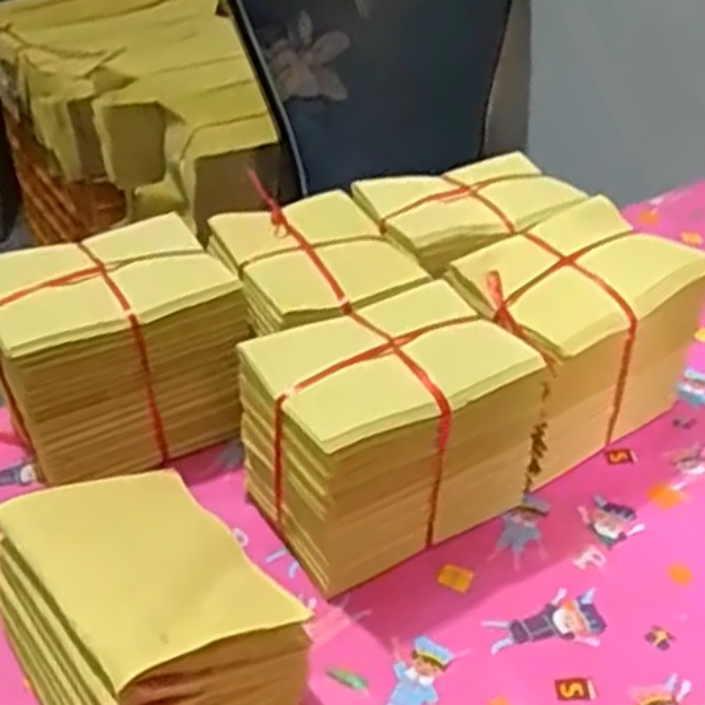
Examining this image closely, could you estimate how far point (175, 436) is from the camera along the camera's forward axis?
72.4cm

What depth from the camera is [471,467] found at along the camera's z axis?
0.627m

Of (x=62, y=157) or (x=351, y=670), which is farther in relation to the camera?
(x=62, y=157)

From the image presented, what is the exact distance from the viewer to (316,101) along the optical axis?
1.395 m

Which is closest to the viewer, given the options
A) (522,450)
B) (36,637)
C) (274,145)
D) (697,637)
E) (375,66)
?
(36,637)

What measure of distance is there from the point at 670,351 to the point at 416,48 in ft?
2.727

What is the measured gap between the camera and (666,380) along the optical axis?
2.460 feet

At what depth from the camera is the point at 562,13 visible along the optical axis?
1.759 m

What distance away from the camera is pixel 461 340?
647mm

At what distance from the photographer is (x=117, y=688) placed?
45.7cm

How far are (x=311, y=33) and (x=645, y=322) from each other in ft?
2.671

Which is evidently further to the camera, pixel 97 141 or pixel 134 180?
pixel 134 180

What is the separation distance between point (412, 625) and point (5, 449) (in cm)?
34.7

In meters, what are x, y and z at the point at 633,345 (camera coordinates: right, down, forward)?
(0.196, -0.005, 0.675)

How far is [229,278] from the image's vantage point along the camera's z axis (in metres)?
0.697

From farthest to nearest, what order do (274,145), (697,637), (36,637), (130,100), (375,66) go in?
(130,100) > (274,145) > (375,66) > (697,637) > (36,637)

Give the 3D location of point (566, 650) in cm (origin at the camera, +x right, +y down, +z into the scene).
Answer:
(13.1, 18.3, 59.2)

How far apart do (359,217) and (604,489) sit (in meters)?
0.286

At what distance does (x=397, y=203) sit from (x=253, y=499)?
26.2 cm

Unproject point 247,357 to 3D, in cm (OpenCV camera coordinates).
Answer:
(-6.6, 0.3, 63.0)

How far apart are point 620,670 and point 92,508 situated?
32.7cm

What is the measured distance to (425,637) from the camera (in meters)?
0.601

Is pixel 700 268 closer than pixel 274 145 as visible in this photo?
Yes
